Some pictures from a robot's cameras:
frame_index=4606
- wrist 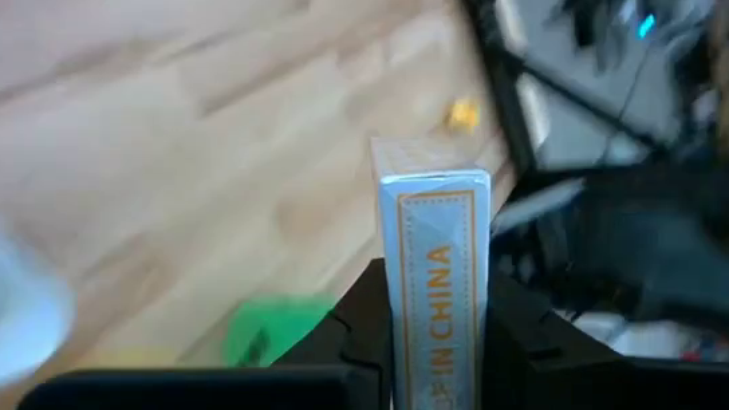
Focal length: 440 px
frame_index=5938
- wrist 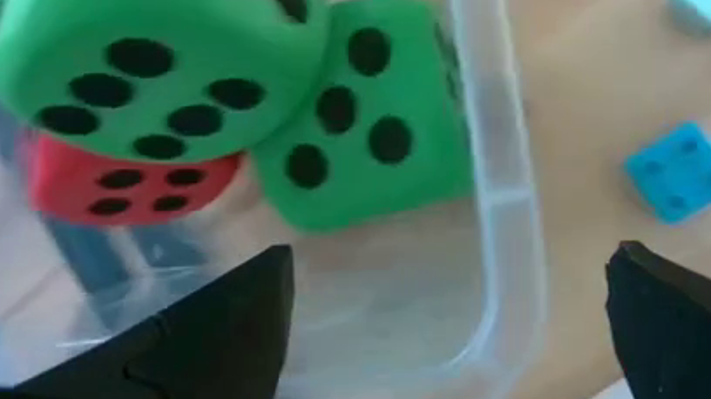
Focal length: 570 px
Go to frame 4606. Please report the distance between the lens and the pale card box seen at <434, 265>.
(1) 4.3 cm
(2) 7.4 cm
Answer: (2) 7.4 cm
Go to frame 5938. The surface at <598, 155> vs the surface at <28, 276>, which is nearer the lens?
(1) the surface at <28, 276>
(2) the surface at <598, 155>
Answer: (2) the surface at <598, 155>
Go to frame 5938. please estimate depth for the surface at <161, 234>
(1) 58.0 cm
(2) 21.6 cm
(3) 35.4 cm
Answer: (3) 35.4 cm
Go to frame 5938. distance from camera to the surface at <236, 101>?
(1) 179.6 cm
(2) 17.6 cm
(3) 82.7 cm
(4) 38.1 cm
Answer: (2) 17.6 cm
